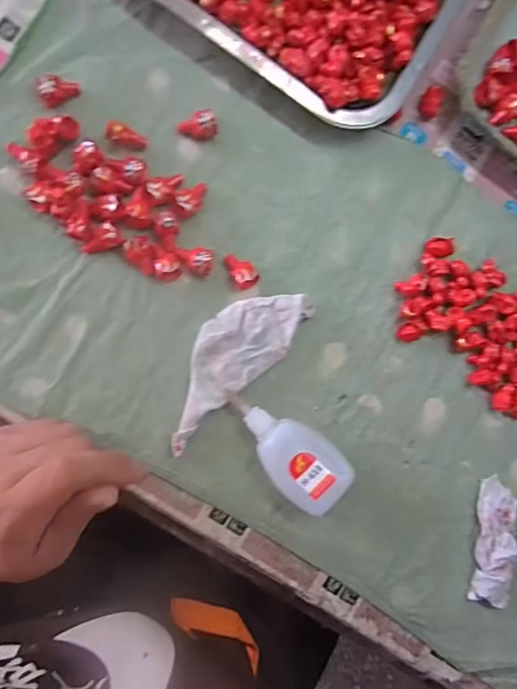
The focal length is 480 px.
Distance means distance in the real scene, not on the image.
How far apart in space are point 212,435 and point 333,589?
139 millimetres

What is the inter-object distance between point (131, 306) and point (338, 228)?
15.3cm

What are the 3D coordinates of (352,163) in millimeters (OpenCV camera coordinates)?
(65, -125, 341)

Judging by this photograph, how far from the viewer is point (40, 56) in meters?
0.314

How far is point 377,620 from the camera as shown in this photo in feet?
1.103

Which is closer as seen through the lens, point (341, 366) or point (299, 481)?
point (299, 481)

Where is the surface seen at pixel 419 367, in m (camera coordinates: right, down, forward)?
(0.116, 0.017, 0.349)

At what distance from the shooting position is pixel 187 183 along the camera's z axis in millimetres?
324

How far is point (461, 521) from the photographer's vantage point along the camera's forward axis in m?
0.348

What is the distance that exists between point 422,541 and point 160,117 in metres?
0.348

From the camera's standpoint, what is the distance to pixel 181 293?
1.060ft

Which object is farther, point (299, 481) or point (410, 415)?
point (410, 415)

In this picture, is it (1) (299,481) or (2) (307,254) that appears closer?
(1) (299,481)

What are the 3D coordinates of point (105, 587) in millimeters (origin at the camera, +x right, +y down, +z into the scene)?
(-144, 230, 442)

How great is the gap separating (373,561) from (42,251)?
1.009 ft

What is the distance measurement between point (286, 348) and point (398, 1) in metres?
0.242

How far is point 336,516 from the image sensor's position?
327 mm

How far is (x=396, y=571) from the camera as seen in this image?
337mm

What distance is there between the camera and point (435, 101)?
0.348 m

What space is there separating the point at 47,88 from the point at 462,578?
0.434 m

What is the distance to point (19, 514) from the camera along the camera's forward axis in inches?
9.38
